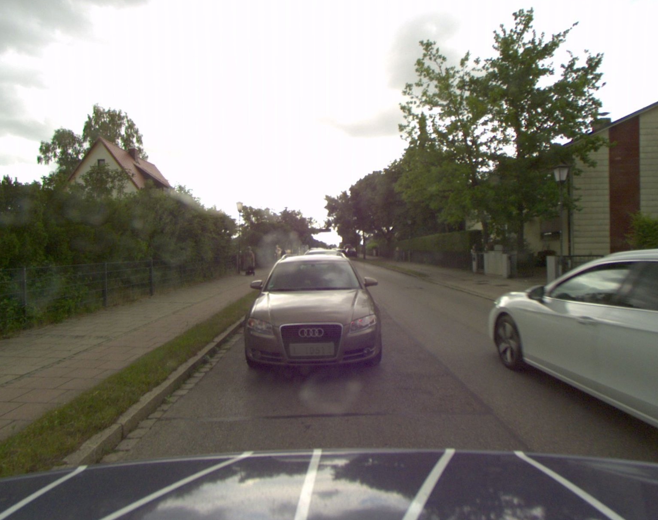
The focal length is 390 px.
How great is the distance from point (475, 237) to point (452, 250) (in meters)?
3.56

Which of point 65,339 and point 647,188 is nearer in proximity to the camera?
point 65,339

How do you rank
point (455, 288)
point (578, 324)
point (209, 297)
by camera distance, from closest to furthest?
1. point (578, 324)
2. point (209, 297)
3. point (455, 288)

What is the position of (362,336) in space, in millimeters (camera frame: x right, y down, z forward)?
(392, 904, 4661)

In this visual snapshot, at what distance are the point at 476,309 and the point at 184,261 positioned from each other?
1005 cm

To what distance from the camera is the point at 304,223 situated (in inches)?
2443

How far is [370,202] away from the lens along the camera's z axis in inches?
1937

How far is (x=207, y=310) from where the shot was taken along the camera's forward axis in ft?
32.8

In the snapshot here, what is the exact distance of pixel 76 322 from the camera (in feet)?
26.0

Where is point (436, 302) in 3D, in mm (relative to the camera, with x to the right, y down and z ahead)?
(3168, 1253, 11657)

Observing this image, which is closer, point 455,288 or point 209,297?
point 209,297

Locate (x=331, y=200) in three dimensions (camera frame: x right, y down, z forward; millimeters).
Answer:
(309, -9296, 61178)

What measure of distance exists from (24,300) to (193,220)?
9209mm

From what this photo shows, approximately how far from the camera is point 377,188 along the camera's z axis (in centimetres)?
5563

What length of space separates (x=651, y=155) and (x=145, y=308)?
24.0 meters

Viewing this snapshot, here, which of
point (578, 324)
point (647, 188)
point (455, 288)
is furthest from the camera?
point (647, 188)

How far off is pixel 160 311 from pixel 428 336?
6.47m

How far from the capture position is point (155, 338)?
6.89m

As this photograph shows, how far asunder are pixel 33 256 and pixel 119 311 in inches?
110

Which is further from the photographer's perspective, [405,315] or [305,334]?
[405,315]

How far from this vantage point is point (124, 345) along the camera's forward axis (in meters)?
6.40

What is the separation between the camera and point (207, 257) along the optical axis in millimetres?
17042

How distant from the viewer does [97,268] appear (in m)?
9.66
